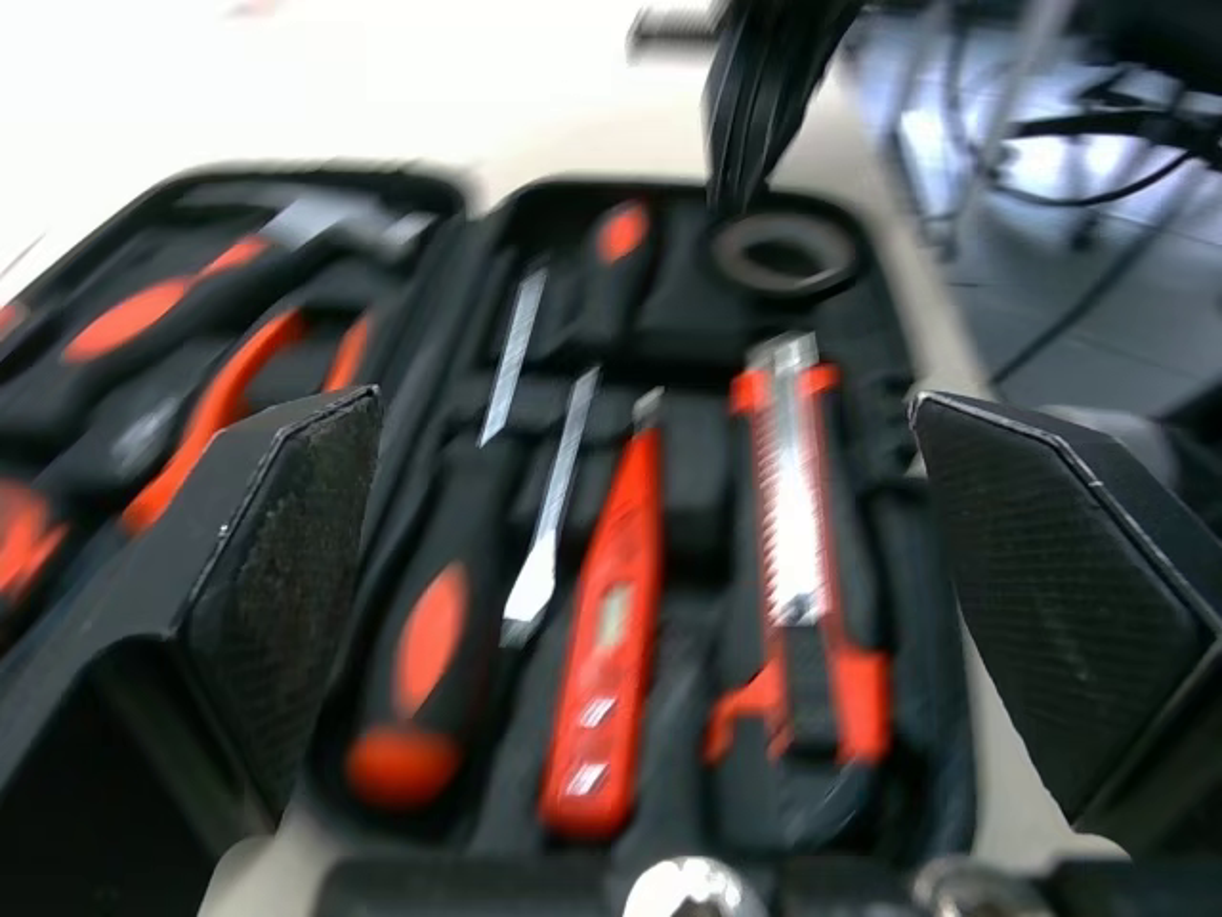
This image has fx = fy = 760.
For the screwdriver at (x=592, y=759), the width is 2.0 cm.
